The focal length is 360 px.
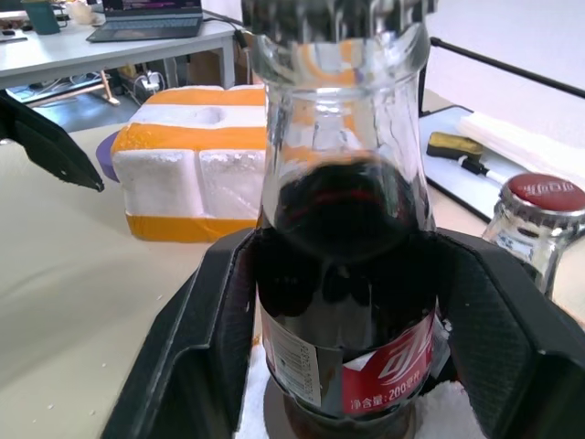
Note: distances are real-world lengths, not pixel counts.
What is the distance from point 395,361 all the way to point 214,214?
27.0 centimetres

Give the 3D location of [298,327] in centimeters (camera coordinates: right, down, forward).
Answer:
(0.3, 2.6, 8.6)

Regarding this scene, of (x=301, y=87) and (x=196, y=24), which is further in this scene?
(x=196, y=24)

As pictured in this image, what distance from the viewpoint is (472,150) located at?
1.376ft

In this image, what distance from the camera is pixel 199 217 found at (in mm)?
338

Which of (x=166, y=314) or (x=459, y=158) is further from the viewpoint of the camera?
(x=459, y=158)

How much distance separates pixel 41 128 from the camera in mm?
199

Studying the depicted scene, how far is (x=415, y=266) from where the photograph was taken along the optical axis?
0.269ft

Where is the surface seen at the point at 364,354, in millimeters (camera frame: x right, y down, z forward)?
(18, 32, 84)

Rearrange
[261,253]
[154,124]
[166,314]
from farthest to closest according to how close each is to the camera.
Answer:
[154,124] > [261,253] > [166,314]

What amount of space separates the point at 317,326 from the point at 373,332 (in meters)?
0.013

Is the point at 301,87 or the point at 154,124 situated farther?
the point at 154,124

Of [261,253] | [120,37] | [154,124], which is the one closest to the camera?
[261,253]

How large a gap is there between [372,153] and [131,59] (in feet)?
3.741

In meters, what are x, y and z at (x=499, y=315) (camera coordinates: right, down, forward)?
(0.037, 0.017, 0.062)

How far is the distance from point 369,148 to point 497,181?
37.4 cm

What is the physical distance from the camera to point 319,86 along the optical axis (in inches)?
2.82

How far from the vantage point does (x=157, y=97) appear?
0.394m

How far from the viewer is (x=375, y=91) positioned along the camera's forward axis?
0.072 metres

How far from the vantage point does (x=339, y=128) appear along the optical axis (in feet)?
0.250

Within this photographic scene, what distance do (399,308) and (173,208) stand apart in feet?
0.928

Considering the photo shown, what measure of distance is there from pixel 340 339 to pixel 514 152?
1.348 ft

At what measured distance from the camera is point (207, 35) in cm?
110.5
